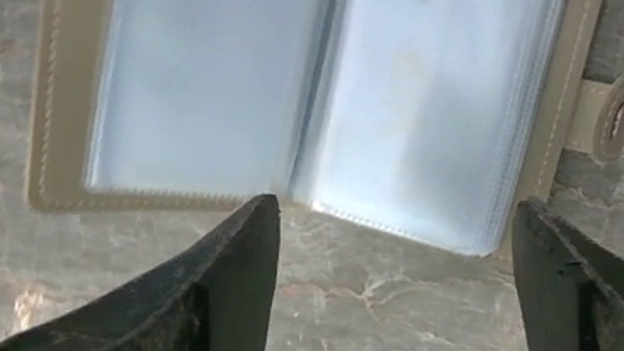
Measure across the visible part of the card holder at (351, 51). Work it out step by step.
Physical size ≈ 14.8 cm
Edge pixels: (45, 5), (584, 61)
Size in the image = sqrt((584 - 45)^2 + (61 - 5)^2) = 542 px
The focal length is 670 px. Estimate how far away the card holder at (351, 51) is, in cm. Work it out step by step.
Distance from the camera = focal length * physical size / size in the image = 670 * 14.8 / 542 = 18.3 cm
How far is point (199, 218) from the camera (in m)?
0.234
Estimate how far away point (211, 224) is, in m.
0.234
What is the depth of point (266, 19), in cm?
18.8
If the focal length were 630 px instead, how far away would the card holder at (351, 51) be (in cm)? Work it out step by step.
Distance from the camera = focal length * physical size / size in the image = 630 * 14.8 / 542 = 17.2 cm
